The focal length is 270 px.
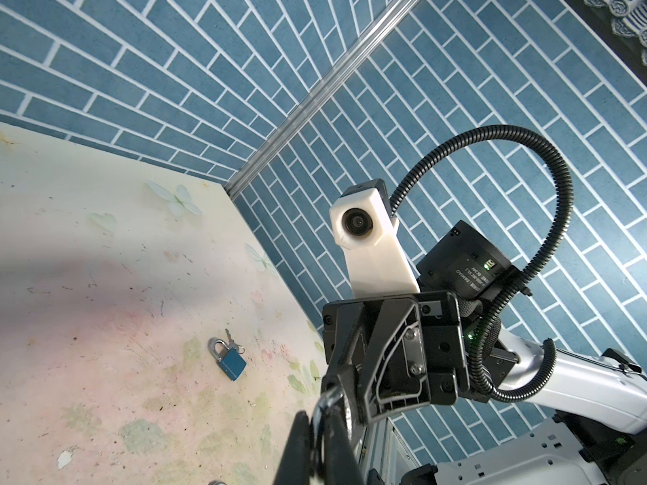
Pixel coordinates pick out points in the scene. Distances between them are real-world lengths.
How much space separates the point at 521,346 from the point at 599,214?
0.516 metres

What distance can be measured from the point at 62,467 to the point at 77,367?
8.3 centimetres

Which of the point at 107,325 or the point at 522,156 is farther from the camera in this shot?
the point at 522,156

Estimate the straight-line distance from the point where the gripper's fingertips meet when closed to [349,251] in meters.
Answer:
0.108

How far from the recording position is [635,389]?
0.911ft

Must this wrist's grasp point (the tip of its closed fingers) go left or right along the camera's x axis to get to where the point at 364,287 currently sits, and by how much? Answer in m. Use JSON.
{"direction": "right", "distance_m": 0.033}

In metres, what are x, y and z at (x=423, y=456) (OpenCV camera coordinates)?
(0.274, 0.548, 0.712)

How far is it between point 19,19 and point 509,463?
789 mm

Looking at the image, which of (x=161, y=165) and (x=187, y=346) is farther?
(x=161, y=165)

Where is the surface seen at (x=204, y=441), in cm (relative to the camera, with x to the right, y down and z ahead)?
(-14.6, 22.7, 31.1)

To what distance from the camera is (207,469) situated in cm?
29.5

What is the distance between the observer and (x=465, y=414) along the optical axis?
26.78 inches

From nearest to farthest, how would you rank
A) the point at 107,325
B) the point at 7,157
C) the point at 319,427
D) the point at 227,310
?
the point at 319,427
the point at 107,325
the point at 7,157
the point at 227,310

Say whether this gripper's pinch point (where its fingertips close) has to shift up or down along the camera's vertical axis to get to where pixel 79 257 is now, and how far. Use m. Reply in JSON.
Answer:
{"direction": "up", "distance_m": 0.041}

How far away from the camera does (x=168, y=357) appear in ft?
1.120

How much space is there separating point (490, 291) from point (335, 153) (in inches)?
24.12

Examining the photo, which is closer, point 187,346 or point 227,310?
point 187,346

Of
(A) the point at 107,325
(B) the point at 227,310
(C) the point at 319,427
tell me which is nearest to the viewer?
(C) the point at 319,427

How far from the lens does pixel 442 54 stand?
26.77 inches

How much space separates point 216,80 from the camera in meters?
0.531

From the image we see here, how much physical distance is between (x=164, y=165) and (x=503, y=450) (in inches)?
31.36

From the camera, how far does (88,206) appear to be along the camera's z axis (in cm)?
38.7

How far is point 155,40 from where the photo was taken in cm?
41.4

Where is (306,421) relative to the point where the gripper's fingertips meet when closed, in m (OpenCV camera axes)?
(-0.002, -0.005, -0.007)

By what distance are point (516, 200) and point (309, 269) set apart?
533 mm

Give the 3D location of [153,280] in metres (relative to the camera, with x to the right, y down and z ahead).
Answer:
(-0.255, 0.054, 0.396)

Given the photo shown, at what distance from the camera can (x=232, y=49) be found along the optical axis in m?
0.507
